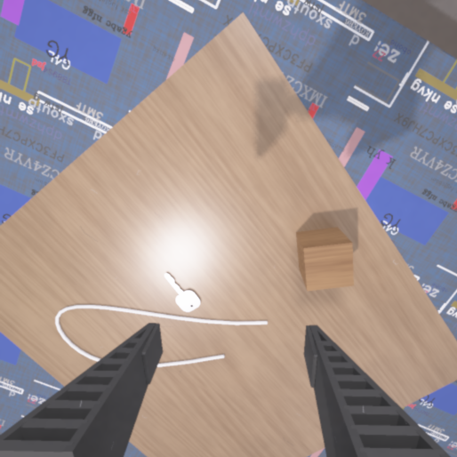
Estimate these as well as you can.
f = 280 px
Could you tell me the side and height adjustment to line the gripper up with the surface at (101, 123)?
The lateral and vertical move bringing the gripper in line with the surface at (101, 123) is 5.4 in to the left and 4.1 in up.

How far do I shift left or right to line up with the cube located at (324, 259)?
The left-right offset of the cube located at (324, 259) with respect to the end effector is 3.0 in to the right.

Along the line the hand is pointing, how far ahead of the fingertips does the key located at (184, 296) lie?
Moving straight along its axis, the tool tip reaches the level of the key located at (184, 296) after 6.2 in.

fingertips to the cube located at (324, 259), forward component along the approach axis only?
Along the gripper's pointing direction, the cube located at (324, 259) lies ahead of the fingertips by 4.7 in.

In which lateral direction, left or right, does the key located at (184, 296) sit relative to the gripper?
Measured against the claw, the key located at (184, 296) lies left.

